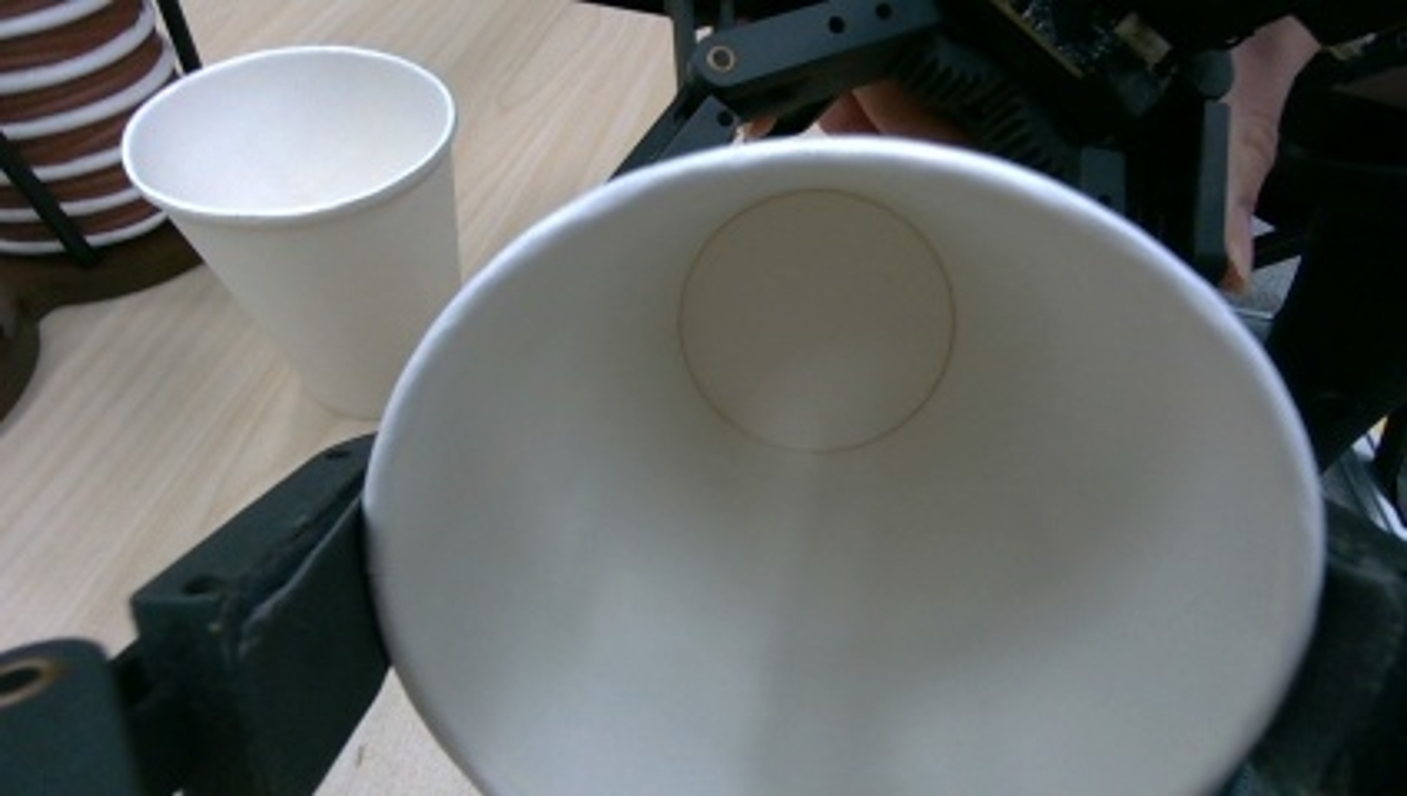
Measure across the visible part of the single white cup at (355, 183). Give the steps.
Real size ≈ 7.5 cm
Endpoints: (229, 288), (454, 101)
Apparent size = √((454 - 229)² + (288 - 101)²) = 293 px
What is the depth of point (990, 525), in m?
0.09
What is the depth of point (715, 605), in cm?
9.6
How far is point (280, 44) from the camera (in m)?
0.37
